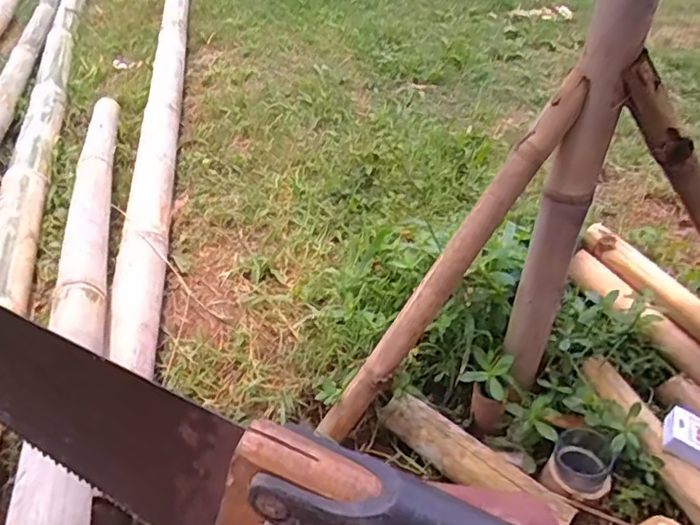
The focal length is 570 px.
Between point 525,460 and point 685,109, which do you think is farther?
point 685,109

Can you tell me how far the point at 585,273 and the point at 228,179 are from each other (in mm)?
727

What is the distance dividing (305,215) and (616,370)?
0.591 m

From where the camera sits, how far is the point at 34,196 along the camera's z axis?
1081 millimetres

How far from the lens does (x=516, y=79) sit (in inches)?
62.00

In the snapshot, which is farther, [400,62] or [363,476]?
[400,62]

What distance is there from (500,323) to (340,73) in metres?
0.976

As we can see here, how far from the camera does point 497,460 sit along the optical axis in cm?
76.5

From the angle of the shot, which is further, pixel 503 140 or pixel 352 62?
pixel 352 62

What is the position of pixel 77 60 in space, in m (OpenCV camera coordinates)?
(-0.804, -0.596, 1.679)

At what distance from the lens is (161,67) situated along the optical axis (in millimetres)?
1521

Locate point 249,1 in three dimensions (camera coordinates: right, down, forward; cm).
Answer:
(-35.7, -92.3, 201.6)

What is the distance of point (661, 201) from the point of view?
115.5cm

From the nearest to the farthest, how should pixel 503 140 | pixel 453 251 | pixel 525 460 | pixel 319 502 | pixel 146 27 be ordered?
pixel 319 502
pixel 453 251
pixel 525 460
pixel 503 140
pixel 146 27

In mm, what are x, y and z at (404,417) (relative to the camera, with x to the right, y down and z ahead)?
(77, 219, 811)

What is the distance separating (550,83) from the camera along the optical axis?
159.2 cm

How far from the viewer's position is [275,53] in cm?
168.5

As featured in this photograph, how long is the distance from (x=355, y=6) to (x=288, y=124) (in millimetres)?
909

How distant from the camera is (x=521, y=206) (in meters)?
1.009

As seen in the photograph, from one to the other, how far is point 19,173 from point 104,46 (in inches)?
32.17

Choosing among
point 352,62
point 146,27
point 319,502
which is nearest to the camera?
point 319,502

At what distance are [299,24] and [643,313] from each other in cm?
145.9

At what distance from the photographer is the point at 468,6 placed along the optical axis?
200.7cm
